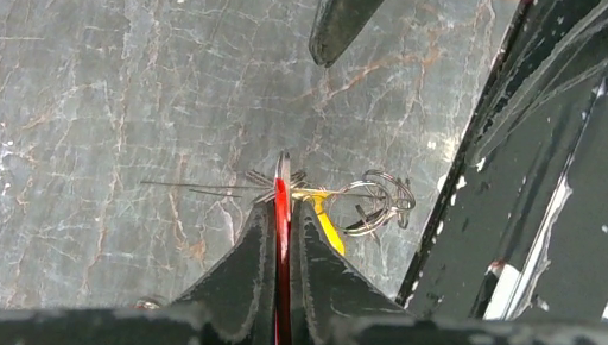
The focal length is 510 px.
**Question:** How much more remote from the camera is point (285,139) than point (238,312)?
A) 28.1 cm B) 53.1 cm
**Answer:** A

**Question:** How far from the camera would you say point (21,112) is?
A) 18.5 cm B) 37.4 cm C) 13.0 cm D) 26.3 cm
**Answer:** B

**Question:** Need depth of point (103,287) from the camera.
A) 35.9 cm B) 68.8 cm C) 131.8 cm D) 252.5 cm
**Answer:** A

